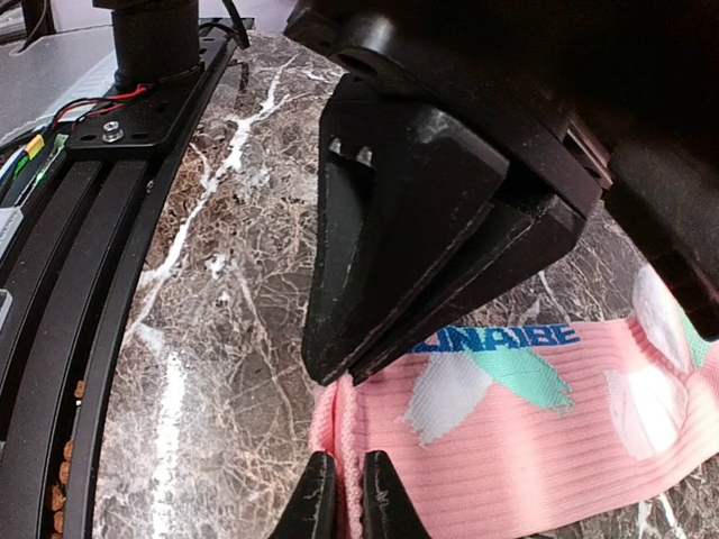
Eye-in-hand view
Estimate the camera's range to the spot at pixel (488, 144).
0.063 m
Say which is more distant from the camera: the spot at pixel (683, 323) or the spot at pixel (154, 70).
the spot at pixel (154, 70)
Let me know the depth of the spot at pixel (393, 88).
0.065 m
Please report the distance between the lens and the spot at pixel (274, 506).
0.099 m
